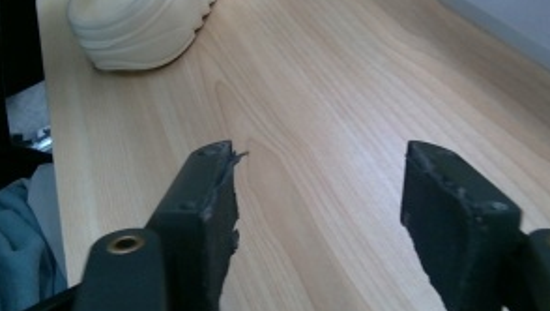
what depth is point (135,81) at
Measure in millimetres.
~311 millimetres
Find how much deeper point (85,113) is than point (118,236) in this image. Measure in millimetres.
~236 millimetres
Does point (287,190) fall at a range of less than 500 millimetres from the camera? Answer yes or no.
yes
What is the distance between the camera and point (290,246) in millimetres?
~207 millimetres
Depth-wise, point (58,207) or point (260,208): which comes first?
point (260,208)
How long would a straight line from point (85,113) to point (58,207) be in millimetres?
~76 millimetres
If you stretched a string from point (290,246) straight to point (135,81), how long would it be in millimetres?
~185 millimetres
